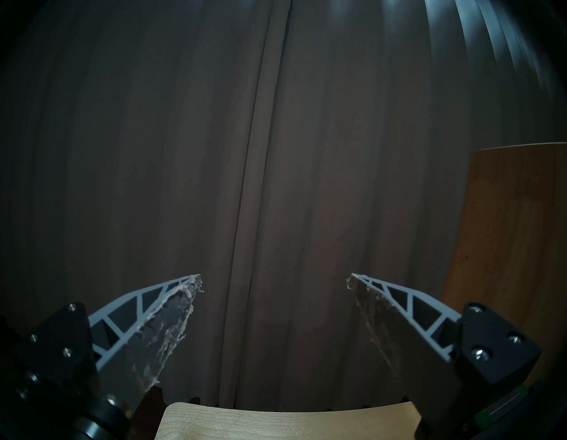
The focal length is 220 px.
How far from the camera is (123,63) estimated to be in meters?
0.662

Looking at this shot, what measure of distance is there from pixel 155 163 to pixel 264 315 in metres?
0.693

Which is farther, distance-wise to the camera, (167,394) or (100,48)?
(167,394)

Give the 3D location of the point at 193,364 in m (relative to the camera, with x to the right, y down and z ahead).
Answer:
(-0.364, 0.605, 0.819)

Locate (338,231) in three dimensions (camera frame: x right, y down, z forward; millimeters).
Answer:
(222, 48, 812)

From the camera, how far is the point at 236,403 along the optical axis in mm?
866

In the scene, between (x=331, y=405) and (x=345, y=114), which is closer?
(x=345, y=114)

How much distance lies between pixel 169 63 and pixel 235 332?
1030 millimetres

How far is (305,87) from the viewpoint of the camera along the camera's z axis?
750 millimetres

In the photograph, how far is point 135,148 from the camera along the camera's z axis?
0.706m

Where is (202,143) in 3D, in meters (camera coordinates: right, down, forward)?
(-0.272, -0.261, 0.726)

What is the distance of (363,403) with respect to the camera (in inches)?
35.54

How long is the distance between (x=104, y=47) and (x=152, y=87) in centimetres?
33.3

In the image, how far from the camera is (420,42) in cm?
77.6

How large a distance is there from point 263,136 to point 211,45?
1.284ft

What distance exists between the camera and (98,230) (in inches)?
28.44

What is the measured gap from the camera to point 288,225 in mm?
799

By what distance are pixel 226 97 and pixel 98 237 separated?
70.4cm

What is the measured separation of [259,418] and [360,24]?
48.26 inches

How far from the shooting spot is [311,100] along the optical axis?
0.757 metres

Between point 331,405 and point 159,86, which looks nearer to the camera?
point 159,86
